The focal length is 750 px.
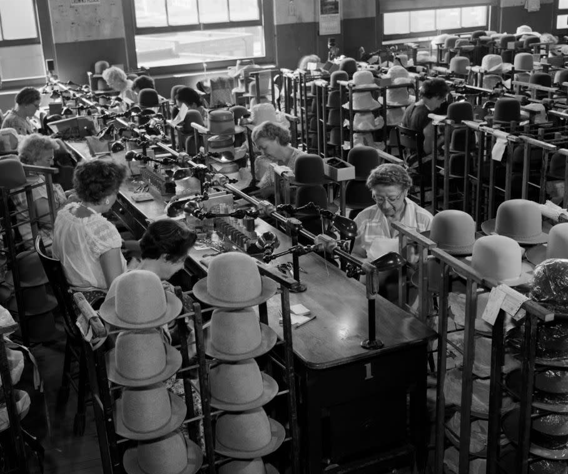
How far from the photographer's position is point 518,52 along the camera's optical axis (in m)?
13.2

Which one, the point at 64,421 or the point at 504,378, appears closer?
the point at 504,378

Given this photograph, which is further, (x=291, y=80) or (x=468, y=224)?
(x=291, y=80)

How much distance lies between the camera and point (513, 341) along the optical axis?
10.3ft

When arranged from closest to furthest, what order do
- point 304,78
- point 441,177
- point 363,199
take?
1. point 363,199
2. point 441,177
3. point 304,78

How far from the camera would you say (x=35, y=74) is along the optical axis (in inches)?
531

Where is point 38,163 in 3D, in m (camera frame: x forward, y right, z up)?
(5.93, -1.95, 0.59)

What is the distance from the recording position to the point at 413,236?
3.51 meters

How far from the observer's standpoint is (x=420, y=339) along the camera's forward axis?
137 inches

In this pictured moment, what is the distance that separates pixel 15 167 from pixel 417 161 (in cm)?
440

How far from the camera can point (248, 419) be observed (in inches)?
125

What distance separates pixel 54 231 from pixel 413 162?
16.2 feet

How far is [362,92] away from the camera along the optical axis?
906 centimetres

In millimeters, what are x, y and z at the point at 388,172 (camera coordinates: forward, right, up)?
(4403, 614, 376)

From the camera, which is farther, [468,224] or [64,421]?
[64,421]

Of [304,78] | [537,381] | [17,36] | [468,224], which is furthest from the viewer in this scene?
[17,36]

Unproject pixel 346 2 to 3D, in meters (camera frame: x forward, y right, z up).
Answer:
(15.51, 1.30, 4.85)

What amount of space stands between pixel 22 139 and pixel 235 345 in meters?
5.12

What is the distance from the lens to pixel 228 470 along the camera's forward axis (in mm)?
3275

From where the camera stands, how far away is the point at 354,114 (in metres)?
9.26

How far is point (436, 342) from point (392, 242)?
678mm

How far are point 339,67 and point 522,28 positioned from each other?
18.6 feet

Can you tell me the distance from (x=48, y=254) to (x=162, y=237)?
1.12 meters
